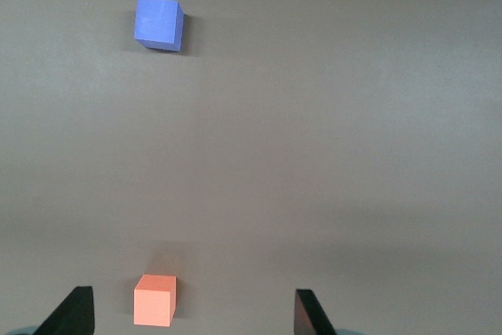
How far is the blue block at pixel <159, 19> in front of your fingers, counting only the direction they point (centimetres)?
37 centimetres
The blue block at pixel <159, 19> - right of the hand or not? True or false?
false
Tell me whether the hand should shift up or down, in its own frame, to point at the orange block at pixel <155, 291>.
down
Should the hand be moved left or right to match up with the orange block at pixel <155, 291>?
left
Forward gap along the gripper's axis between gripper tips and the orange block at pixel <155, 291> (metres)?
0.38 metres
